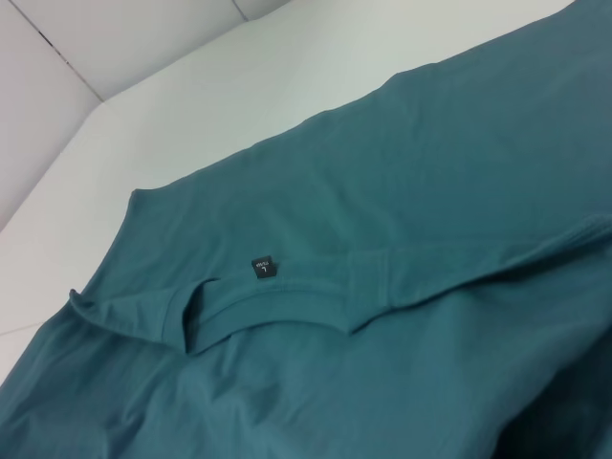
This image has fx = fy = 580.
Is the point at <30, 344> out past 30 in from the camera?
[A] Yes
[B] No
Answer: [B]
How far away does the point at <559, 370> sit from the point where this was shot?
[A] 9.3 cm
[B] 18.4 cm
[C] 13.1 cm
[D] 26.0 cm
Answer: [D]
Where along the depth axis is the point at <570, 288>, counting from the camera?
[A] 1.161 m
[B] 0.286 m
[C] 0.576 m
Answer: [B]
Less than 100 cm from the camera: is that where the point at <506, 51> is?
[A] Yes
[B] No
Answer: [A]
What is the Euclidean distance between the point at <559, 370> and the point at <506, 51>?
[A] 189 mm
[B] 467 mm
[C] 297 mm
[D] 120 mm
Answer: [C]
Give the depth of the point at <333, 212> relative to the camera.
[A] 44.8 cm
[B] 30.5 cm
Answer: [A]
